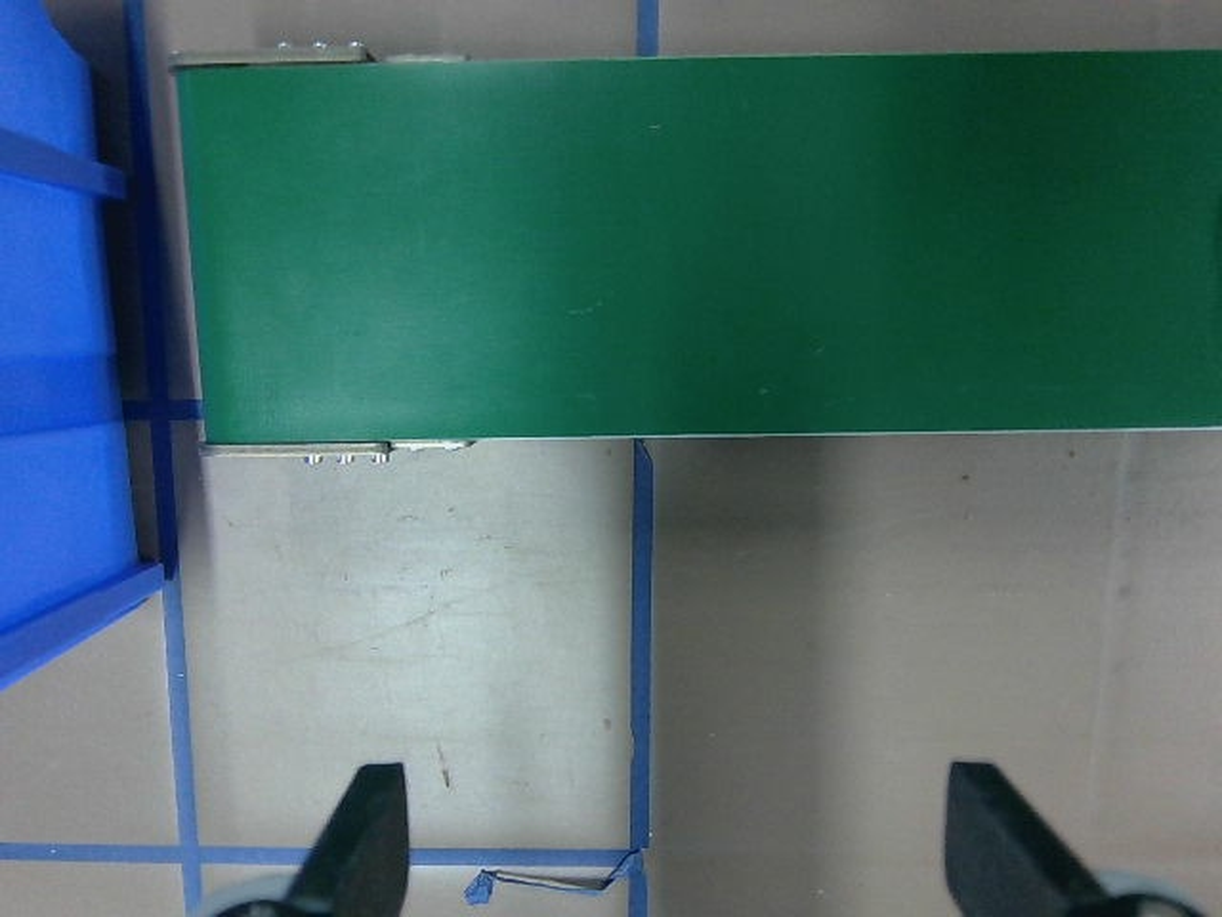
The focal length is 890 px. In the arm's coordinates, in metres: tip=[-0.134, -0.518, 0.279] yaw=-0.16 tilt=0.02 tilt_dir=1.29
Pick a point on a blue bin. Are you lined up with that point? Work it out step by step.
Blue bin: at (73, 574)
Going straight down, the gripper lands at: (644, 522)
Error right in the image: about -0.253 m
Error up in the image: about -0.007 m
Image right, in the arm's axes = (cos(yaw), sin(yaw)) = (cos(-0.16), sin(-0.16)) = (0.987, -0.159)
Image up, in the arm's axes = (-sin(yaw), cos(yaw)) = (0.159, 0.987)
Move = error right * image right + error up * image up = -0.253 * (0.987, -0.159) + (-0.007) * (0.159, 0.987) = (-0.251, 0.033) m
Goal = tip + move = (-0.134, -0.518) + (-0.251, 0.033) = (-0.385, -0.485) m
Length of the move = sqrt((-0.251)^2 + 0.033^2) = 0.253 m
Lined up (within 0.02 m)? 0.253 >= 0.02, so no
